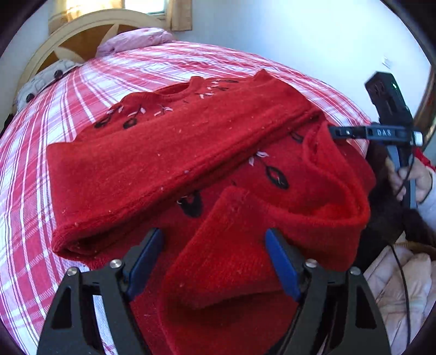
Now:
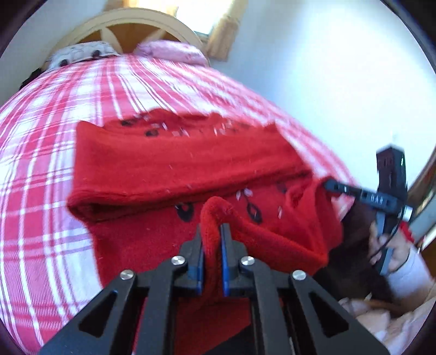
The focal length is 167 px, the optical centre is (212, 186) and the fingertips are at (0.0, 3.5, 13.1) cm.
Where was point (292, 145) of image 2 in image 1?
[292, 88]
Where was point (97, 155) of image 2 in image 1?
[72, 176]
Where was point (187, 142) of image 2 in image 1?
[172, 118]
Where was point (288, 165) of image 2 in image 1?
[296, 110]
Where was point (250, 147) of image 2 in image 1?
[247, 102]
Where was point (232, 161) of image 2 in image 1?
[231, 123]
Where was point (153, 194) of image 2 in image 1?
[146, 199]
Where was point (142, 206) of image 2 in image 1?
[136, 218]
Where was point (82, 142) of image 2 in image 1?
[54, 168]
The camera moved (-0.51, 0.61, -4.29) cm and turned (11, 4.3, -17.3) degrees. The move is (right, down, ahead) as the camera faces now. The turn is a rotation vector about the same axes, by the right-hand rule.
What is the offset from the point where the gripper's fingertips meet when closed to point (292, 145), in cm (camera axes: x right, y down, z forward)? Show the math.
In image 1: (292, 88)
Lens distortion: too large to triangulate
Depth ≈ 30.8 cm
Right of the camera ≈ 16.4 cm
Down from the camera ≈ -8.3 cm
Offset = (right, down, depth) - fingertips = (16.4, -8.3, 30.8) - (0.0, 3.5, 13.1) = (16.4, -11.8, 17.7) cm
If I closed now, would that point be between the fingertips? no
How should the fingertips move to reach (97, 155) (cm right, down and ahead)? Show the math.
In image 1: (72, 176)
Lens distortion: too large to triangulate
Depth ≈ 14.8 cm
Right of the camera ≈ -12.6 cm
Down from the camera ≈ -3.4 cm
Offset = (right, down, depth) - fingertips = (-12.6, -3.4, 14.8) - (0.0, 3.5, 13.1) = (-12.6, -6.9, 1.7) cm
If I closed now, would that point be between the fingertips? no
